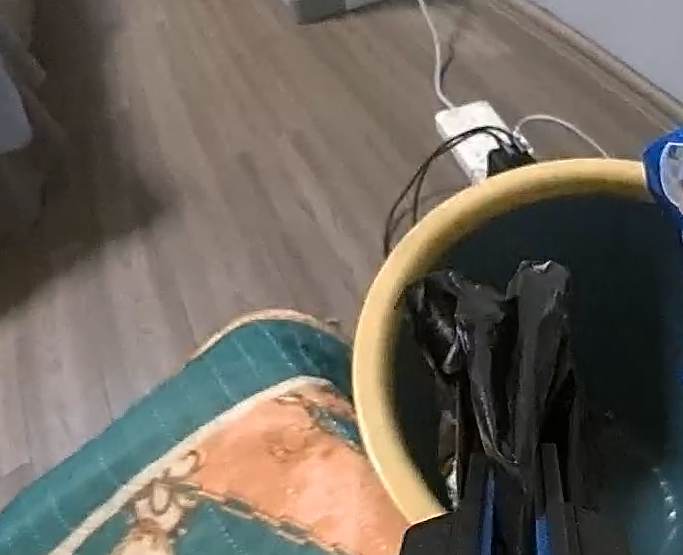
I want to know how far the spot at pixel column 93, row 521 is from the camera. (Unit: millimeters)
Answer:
276 millimeters.
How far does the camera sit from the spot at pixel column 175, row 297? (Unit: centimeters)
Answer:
70.4 centimeters.
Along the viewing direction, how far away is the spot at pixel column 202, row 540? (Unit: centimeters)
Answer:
26.4 centimeters.
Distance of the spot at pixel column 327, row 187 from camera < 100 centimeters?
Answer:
Yes.
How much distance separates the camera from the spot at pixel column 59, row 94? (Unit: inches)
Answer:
43.9 inches.
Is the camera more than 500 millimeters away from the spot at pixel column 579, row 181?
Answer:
No.
